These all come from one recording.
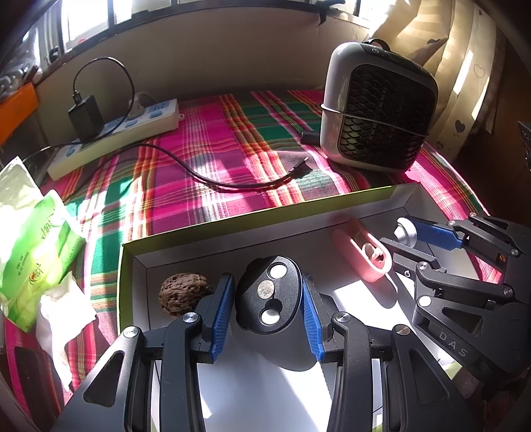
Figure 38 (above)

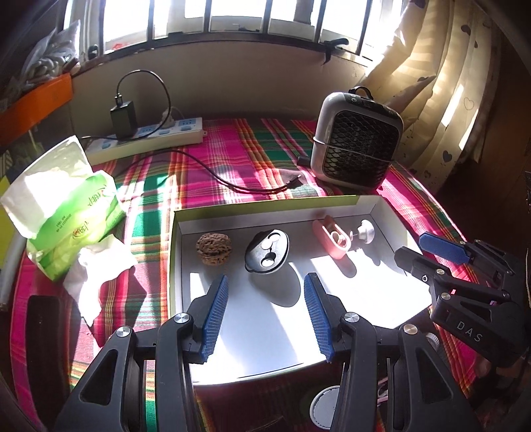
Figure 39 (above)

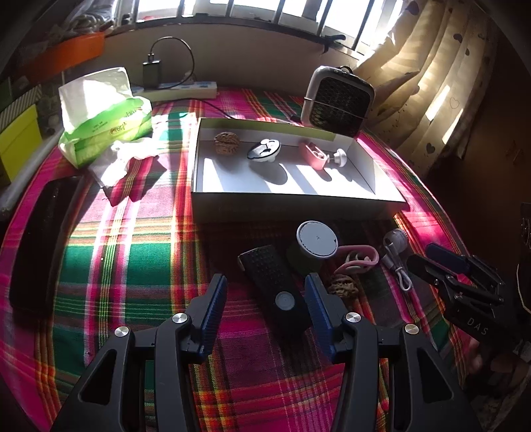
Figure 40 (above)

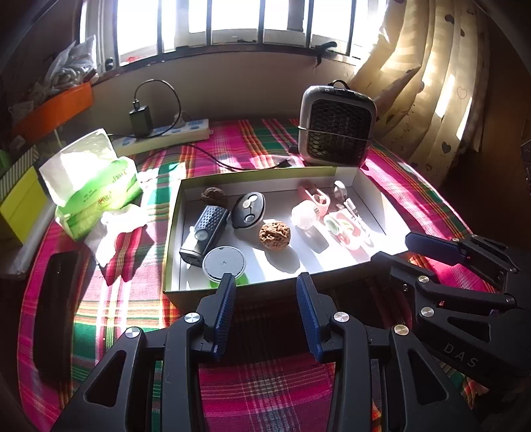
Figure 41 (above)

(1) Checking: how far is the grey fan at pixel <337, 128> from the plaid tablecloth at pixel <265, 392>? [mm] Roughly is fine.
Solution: approx. 326mm
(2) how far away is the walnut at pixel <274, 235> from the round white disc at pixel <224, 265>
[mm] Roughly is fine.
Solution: approx. 59mm
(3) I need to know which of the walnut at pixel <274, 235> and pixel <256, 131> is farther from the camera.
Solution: pixel <256, 131>
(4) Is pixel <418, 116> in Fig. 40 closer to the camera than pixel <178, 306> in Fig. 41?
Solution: no
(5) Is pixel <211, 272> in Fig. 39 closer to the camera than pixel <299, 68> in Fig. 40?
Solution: yes
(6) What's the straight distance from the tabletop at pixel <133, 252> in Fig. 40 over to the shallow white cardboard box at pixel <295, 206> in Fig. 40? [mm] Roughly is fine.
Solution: approx. 142mm
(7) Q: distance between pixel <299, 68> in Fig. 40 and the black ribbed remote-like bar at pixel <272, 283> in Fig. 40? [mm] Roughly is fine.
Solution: approx. 642mm
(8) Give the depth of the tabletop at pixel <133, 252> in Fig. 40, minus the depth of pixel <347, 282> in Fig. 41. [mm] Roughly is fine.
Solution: -37mm
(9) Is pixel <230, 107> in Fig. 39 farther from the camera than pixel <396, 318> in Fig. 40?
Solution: yes
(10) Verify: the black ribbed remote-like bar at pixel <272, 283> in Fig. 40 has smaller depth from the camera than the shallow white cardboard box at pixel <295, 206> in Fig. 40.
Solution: yes
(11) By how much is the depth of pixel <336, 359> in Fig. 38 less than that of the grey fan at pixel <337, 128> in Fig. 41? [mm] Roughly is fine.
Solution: 203mm
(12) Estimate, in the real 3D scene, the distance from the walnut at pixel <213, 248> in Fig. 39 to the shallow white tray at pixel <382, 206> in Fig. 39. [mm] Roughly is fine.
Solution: approx. 204mm
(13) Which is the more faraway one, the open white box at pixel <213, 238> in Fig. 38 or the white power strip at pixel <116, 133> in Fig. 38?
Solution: the white power strip
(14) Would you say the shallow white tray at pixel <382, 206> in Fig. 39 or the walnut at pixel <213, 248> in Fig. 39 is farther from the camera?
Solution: the shallow white tray
